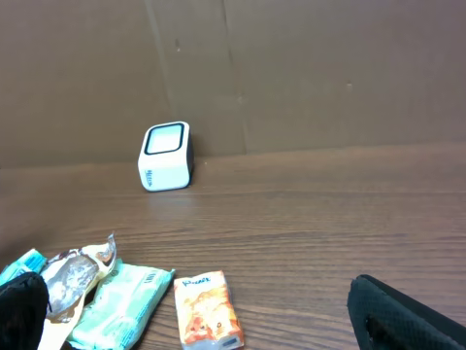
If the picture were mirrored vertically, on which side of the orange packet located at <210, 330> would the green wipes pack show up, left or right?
Left.
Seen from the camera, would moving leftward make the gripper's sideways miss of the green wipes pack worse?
No.
